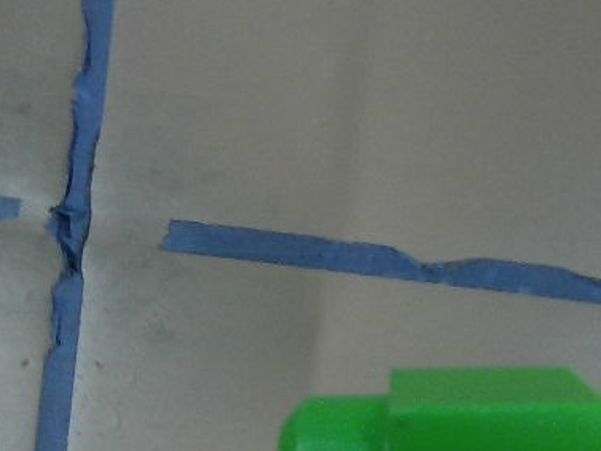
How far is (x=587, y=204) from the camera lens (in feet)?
0.745

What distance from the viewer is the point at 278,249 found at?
236 millimetres

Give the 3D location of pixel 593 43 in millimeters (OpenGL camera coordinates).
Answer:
(92, 57, -226)

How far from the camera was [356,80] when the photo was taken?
23.3 centimetres

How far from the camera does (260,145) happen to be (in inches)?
9.27

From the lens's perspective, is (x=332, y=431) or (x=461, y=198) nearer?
(x=332, y=431)

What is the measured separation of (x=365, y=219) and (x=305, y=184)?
0.022 metres

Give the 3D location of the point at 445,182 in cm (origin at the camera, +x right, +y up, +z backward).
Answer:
(4.6, 1.4, -23.1)

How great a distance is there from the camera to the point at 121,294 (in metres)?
0.240

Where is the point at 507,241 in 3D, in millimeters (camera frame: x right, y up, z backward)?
(65, -5, -229)

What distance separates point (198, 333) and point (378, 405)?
0.112m

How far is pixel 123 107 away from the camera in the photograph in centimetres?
23.9

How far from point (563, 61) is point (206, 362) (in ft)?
0.483

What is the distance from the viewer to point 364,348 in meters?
0.234

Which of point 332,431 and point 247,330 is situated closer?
point 332,431

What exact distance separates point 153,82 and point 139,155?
0.076ft

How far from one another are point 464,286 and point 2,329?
14.6 cm

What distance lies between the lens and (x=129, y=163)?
0.239m

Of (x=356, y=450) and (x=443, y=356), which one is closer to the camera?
(x=356, y=450)

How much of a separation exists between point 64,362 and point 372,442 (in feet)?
0.464

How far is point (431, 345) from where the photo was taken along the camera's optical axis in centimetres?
23.2
